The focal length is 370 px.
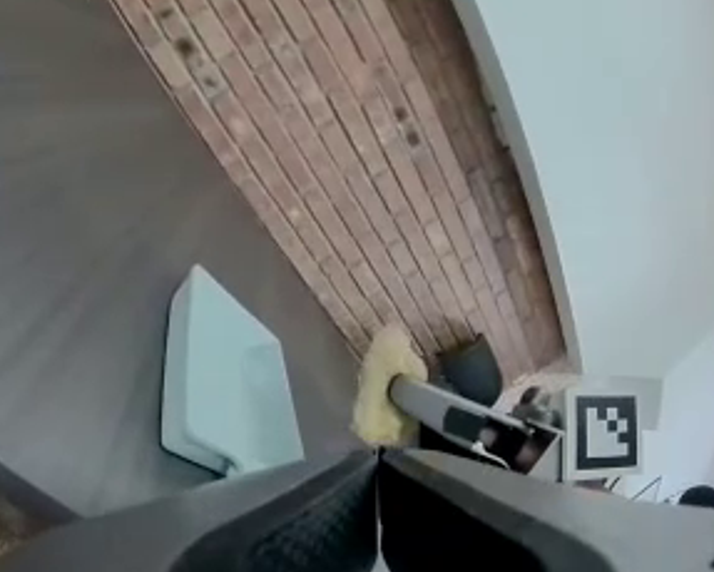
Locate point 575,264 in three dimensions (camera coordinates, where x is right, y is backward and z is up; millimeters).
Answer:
(651, -1019, 59)

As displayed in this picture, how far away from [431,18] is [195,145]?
0.612 m

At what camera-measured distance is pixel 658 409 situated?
118.8cm

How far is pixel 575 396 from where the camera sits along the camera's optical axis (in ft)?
0.763

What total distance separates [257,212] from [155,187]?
0.434 m

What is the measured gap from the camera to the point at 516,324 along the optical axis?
4.113 ft

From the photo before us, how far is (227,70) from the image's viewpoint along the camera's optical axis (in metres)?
0.725

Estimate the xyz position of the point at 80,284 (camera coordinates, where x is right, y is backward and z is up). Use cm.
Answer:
(-21.0, -25.1, -0.1)

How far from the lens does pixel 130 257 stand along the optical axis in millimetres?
333

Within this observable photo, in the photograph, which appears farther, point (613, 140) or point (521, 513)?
point (613, 140)

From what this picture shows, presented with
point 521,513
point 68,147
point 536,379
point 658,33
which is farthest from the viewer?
point 536,379

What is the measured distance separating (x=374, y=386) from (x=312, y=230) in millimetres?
706

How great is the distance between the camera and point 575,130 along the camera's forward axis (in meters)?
0.819

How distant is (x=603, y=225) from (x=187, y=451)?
1.150 meters

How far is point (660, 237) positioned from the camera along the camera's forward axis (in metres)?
1.049

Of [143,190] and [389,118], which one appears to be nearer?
[143,190]

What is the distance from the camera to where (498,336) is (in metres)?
1.260

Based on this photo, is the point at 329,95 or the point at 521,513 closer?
the point at 521,513

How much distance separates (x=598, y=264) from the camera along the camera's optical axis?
3.410ft

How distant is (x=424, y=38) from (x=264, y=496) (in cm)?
95.6

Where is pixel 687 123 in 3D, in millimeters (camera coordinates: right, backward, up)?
(1028, -872, 501)

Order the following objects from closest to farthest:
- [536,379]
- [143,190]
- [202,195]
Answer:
[143,190] → [202,195] → [536,379]

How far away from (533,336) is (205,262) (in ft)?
3.956
